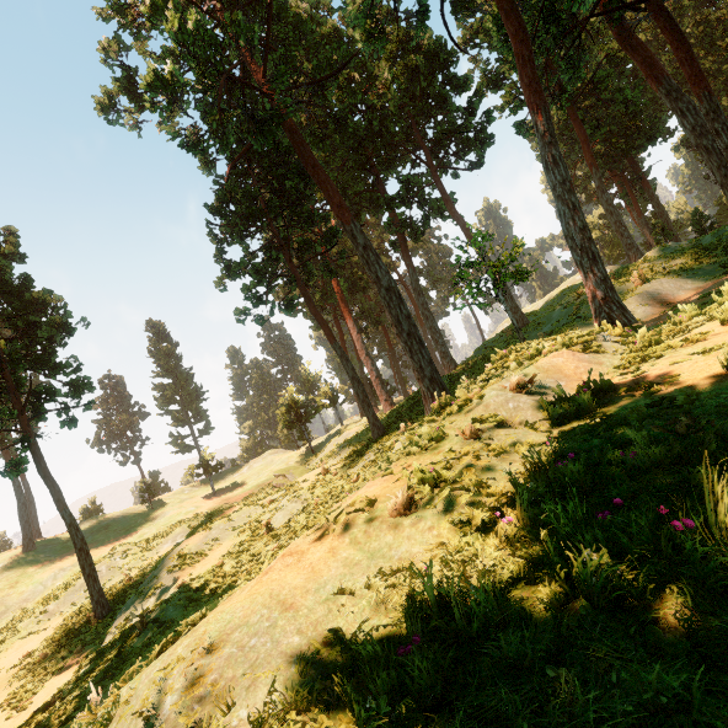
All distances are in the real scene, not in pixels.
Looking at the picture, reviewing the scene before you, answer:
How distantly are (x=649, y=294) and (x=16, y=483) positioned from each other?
54865 millimetres

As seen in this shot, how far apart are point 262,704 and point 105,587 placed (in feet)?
105

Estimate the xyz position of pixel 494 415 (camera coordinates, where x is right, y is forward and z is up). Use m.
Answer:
(1.99, 5.95, -0.79)

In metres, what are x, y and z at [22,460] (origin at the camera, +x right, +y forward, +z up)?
(-16.94, 19.52, -4.83)

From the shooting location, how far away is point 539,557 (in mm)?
2722

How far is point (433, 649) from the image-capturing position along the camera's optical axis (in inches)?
93.0

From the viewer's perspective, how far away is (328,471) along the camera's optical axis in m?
20.6

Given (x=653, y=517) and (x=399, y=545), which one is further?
(x=399, y=545)

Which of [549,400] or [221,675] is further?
[549,400]

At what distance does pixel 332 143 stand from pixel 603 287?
2598 centimetres

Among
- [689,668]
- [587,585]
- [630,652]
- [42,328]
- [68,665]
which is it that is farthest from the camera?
[42,328]

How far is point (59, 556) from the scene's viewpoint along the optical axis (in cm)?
3617

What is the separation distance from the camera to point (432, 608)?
2.68 metres

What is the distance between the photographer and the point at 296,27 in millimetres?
25116

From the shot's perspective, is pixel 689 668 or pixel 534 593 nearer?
pixel 689 668

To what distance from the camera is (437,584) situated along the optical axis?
9.16 feet

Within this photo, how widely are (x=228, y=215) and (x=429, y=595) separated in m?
22.1

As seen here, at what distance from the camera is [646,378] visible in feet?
18.3

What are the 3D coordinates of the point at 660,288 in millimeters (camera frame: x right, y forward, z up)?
(14808, 19631, 3734)

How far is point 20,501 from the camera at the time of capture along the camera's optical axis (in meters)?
39.0

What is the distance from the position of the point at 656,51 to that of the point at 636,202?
2243 centimetres

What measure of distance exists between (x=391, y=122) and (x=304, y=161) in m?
13.3

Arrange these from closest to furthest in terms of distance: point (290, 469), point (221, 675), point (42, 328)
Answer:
point (221, 675), point (42, 328), point (290, 469)
